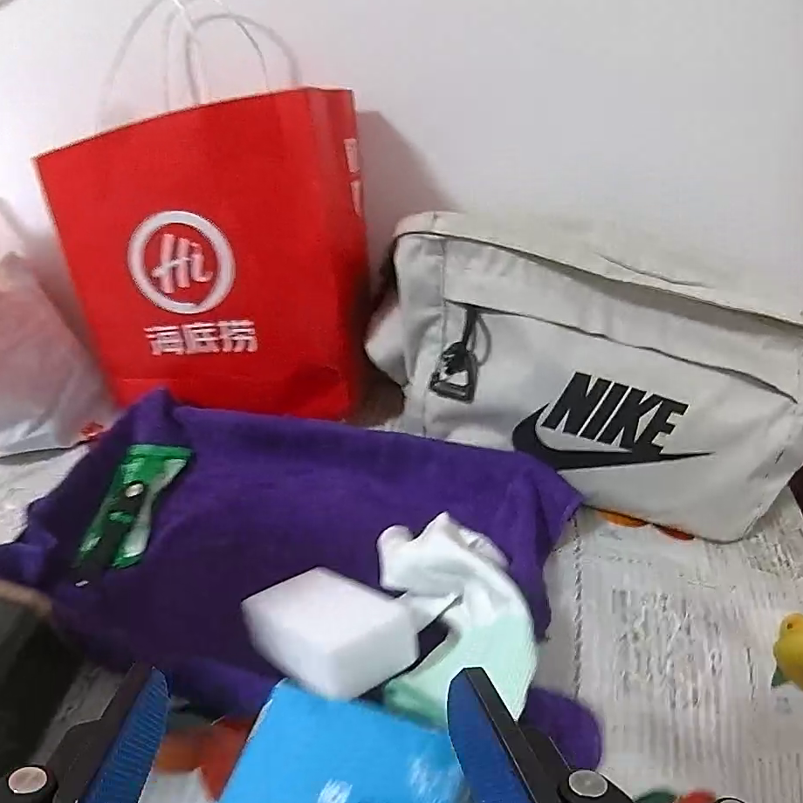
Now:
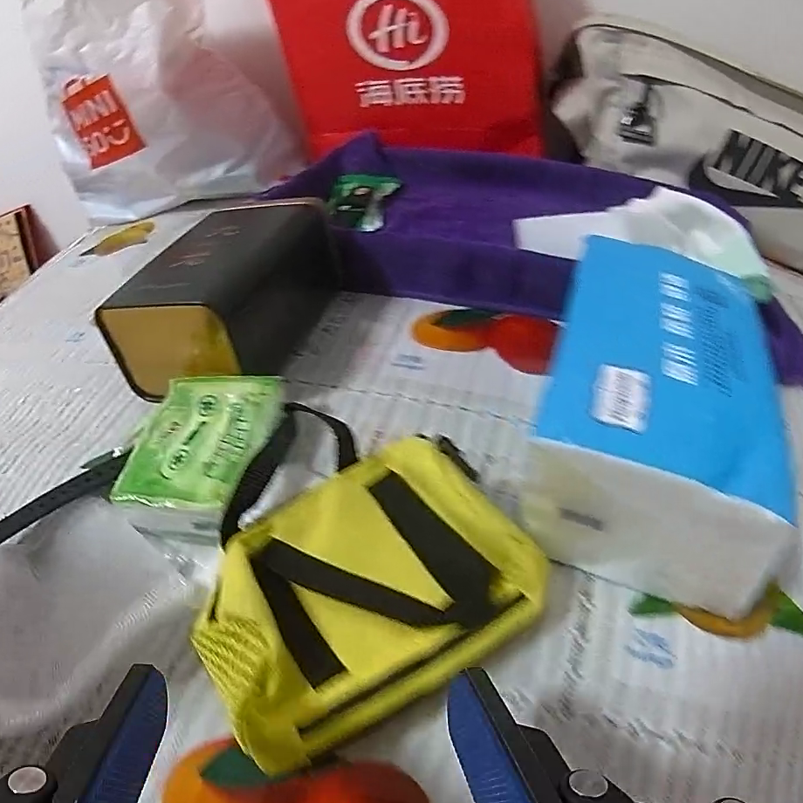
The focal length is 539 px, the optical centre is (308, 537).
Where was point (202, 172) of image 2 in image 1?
[5, 433]
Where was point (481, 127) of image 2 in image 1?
[277, 380]
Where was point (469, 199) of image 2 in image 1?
[251, 486]
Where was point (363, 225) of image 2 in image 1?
[126, 548]
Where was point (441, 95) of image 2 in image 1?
[232, 342]
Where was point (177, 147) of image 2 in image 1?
out of view
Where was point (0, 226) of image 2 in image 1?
out of view
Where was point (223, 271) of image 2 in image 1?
out of view
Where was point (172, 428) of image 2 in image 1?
out of view
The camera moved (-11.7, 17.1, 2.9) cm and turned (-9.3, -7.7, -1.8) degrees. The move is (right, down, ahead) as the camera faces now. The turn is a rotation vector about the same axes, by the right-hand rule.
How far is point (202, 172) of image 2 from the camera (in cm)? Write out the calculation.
In image 1: (5, 433)
Lens distortion: too large to triangulate
Depth ~ 42.2 cm
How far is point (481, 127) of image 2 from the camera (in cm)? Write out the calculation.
In image 1: (277, 380)
Lens distortion: too large to triangulate
Depth ~ 35.3 cm
